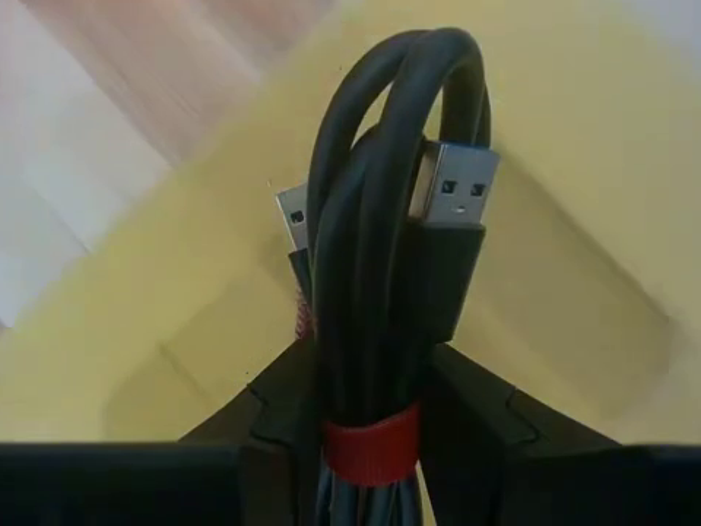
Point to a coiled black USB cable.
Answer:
[377, 249]

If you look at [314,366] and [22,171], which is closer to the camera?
[314,366]

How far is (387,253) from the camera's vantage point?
75mm

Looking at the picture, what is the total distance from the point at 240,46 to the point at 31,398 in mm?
149

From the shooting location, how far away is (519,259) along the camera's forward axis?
0.15 metres

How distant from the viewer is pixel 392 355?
81 millimetres

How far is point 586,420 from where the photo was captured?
145 millimetres

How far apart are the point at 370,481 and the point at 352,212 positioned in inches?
1.82

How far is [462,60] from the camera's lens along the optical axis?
74mm

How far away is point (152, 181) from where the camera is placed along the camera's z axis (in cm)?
16.5

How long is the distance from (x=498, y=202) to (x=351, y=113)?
0.09 m

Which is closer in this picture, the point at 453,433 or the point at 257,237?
the point at 453,433

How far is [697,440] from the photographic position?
144mm

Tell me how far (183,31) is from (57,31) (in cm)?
5.1

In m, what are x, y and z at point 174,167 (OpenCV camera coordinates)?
(-0.063, -0.034, 0.164)

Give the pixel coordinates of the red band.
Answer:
(373, 439)

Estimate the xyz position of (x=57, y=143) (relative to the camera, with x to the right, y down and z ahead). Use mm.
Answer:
(-110, -45, 169)

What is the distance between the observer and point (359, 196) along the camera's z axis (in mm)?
76

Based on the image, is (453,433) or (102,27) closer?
(453,433)
